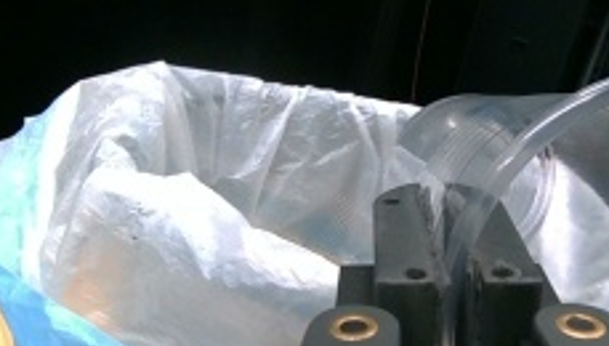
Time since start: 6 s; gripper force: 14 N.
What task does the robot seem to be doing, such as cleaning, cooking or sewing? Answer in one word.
Cleaning

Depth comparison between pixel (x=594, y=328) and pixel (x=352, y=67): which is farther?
pixel (x=352, y=67)

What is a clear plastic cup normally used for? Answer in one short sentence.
It is normally used for holding a drink.

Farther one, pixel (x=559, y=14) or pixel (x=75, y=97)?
pixel (x=559, y=14)

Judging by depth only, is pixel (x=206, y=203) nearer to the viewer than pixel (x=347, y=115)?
yes

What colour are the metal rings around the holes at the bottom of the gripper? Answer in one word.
Gold

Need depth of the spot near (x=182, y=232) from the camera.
166 mm

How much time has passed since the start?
6 seconds have passed since the start.

